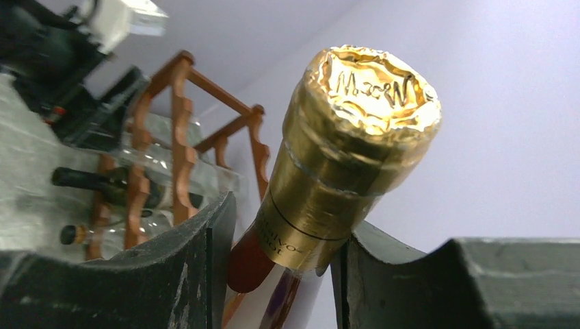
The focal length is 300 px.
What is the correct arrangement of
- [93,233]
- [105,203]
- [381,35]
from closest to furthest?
[93,233], [105,203], [381,35]

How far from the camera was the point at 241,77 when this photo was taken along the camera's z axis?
81.8cm

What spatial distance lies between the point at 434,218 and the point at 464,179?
0.09 metres

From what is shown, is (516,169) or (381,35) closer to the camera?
(516,169)

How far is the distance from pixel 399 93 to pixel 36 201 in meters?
0.59

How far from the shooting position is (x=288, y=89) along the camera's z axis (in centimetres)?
79.5

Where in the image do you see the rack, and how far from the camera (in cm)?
[180,137], 44.8 cm

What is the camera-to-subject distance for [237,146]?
2.696 feet

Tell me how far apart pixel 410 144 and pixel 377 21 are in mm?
728

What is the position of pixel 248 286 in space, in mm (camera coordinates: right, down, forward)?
(-19, 51, 123)

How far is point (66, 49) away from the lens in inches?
10.54

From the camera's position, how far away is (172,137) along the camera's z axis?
448mm

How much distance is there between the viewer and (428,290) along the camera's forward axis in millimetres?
42

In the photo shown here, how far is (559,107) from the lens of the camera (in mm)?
507

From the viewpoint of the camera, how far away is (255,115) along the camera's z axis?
0.68 meters

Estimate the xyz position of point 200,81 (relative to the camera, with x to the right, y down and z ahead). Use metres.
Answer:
(-0.184, -0.159, 0.575)

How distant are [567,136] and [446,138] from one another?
0.19m

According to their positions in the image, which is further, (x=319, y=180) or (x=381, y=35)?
(x=381, y=35)

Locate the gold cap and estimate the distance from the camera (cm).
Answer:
(348,157), 7.1 cm
